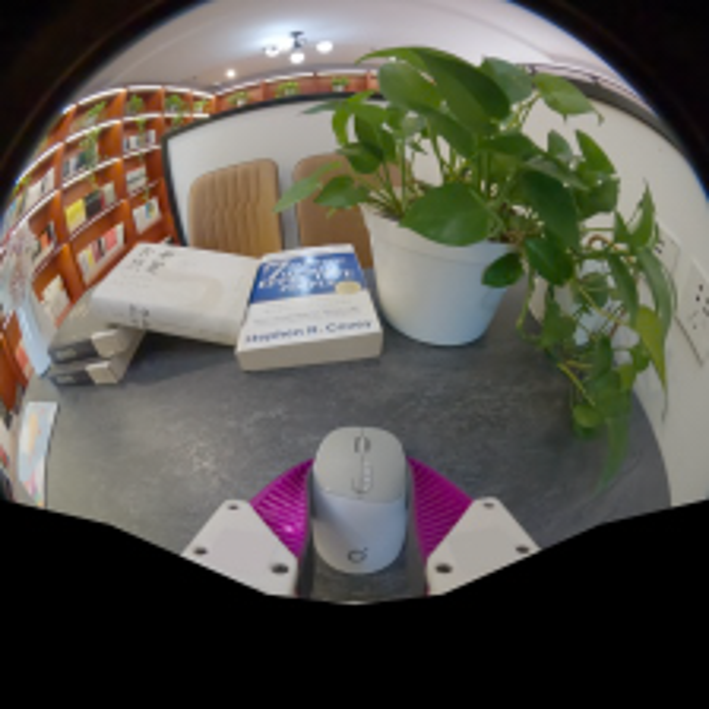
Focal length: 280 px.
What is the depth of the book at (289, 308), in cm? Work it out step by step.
Real size ≈ 13.3 cm
Endpoints: (246, 314), (369, 299)
Apparent size = √((369 - 246)² + (314 - 299)²) = 124 px
Distance = focal length · real size / apparent size = 280 · 13.3 / 124 = 30.0 cm
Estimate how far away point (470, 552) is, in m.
0.065
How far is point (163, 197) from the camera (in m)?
1.989
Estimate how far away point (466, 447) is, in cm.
20.1
